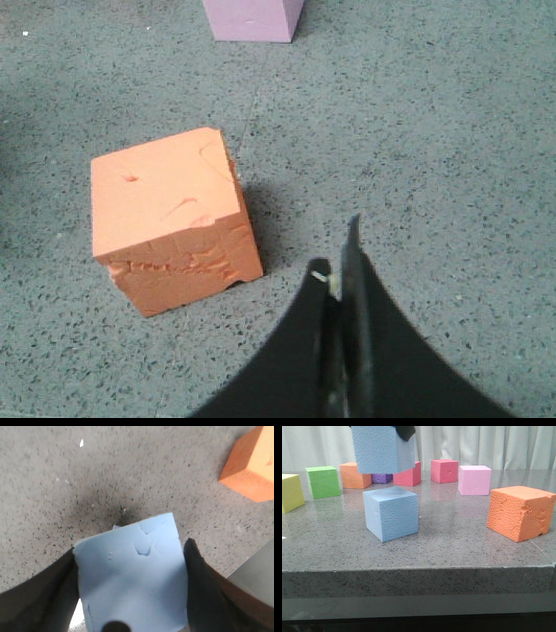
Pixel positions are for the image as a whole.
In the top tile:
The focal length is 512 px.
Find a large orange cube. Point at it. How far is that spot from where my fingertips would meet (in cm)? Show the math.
Where the fingertips would meet: pixel (343, 296), depth ≈ 11.7 cm
Large orange cube: pixel (172, 220), depth ≈ 22.5 cm
Forward = object depth - fingertip depth = 22.5 - 11.7 = 10.8 cm
Right of the fingertips ≈ -7.2 cm
Down from the fingertips ≈ -0.4 cm
Straight-line distance = √(forward² + right² + down²) = √(10.8² + (-7.2)² + (-0.4)²) = 13.0 cm
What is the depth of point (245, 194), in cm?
30.7
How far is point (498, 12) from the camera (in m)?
0.410
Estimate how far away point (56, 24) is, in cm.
44.8
